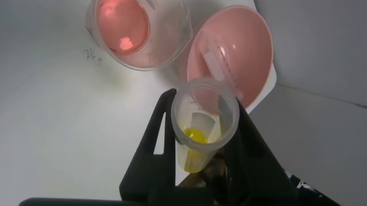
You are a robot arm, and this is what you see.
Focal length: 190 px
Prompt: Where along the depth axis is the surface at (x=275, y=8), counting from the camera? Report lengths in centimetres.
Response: Around 30.1 cm

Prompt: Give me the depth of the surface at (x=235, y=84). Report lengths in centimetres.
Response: Around 29.9 cm

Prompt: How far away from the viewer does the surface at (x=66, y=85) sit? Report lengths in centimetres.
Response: Around 22.8 cm

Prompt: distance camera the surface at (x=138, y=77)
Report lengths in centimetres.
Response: Around 26.7 cm

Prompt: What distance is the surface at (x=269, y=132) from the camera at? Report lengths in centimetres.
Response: Around 60.6 cm

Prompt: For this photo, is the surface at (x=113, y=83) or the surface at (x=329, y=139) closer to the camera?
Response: The surface at (x=113, y=83)

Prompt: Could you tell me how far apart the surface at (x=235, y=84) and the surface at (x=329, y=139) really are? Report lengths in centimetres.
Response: Around 29.3 cm

